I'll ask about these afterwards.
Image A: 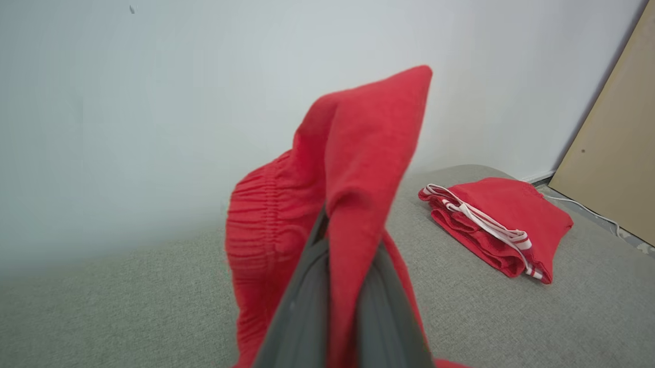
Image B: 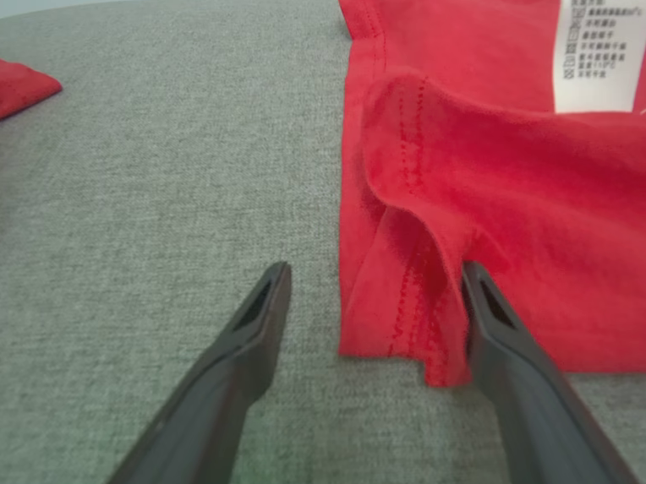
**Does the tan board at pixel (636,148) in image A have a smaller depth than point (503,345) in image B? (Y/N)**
N.

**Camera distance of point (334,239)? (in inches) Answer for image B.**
4.7

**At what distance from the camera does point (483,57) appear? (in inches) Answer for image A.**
23.7

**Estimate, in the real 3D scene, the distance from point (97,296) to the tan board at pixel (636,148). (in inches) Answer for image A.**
57.7

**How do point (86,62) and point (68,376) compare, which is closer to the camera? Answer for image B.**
point (68,376)

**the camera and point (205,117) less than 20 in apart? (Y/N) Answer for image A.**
Y.

